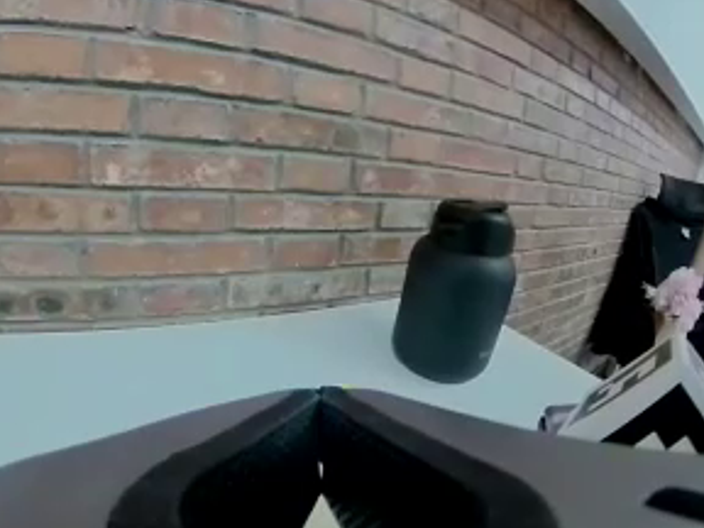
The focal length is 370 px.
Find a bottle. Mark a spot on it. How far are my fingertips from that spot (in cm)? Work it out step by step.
Where the fingertips would meet: pixel (346, 391), depth ≈ 11.0 cm
Bottle: pixel (460, 277), depth ≈ 39.8 cm
Ahead = object depth - fingertip depth = 39.8 - 11.0 = 28.8 cm
Right of the fingertips ≈ 14.9 cm
Down from the fingertips ≈ 1.0 cm
Straight-line distance = √(ahead² + right² + down²) = √(28.8² + 14.9² + 1.0²) = 32.4 cm
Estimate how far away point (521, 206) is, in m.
0.789
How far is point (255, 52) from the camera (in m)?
0.433
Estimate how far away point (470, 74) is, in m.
0.611
